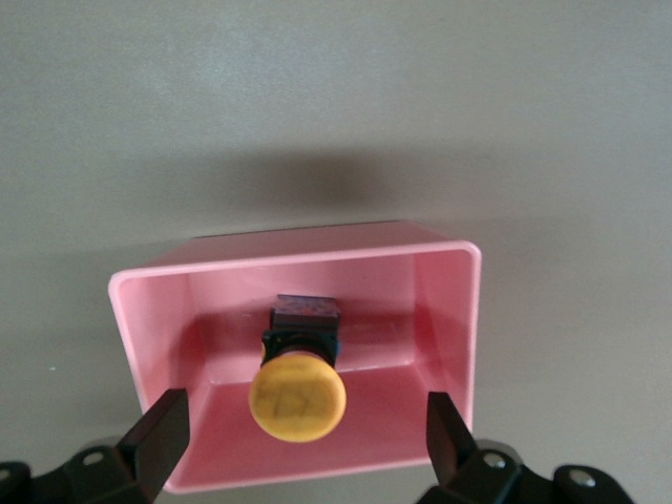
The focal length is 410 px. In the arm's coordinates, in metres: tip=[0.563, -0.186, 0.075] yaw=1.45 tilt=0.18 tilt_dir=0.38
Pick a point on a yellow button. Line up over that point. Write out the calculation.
Yellow button: pixel (297, 393)
Spot straight below the gripper: (311, 401)
Offset right in the image ≈ -0.006 m
Offset up in the image ≈ 0.006 m
Image right, in the arm's axes = (cos(yaw), sin(yaw)) = (cos(1.45), sin(1.45)) = (0.121, 0.993)
Image up, in the arm's axes = (-sin(yaw), cos(yaw)) = (-0.993, 0.121)
Move = offset right · image right + offset up · image up = -0.006 · (0.121, 0.993) + 0.006 · (-0.993, 0.121) = (-0.007, -0.005) m
New position = tip + move = (0.563, -0.186) + (-0.007, -0.005) = (0.556, -0.191) m
Distance to move = √((-0.007)² + (-0.005)²) = 0.009 m
Lined up before the move (within 0.02 m)? 0.009 < 0.02, so yes
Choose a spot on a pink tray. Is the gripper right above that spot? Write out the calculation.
Pink tray: pixel (192, 309)
Spot straight below the gripper: (311, 401)
Offset right in the image ≈ -0.064 m
Offset up in the image ≈ 0.011 m
Image right, in the arm's axes = (cos(yaw), sin(yaw)) = (cos(1.45), sin(1.45)) = (0.121, 0.993)
Image up, in the arm's axes = (-sin(yaw), cos(yaw)) = (-0.993, 0.121)
Move = offset right · image right + offset up · image up = -0.064 · (0.121, 0.993) + 0.011 · (-0.993, 0.121) = (-0.019, -0.062) m
New position = tip + move = (0.563, -0.186) + (-0.019, -0.062) = (0.544, -0.248) m
Distance to move = √((-0.019)² + (-0.062)²) = 0.065 m
Lined up (within 0.02 m)? 0.065 ≥ 0.02, so no
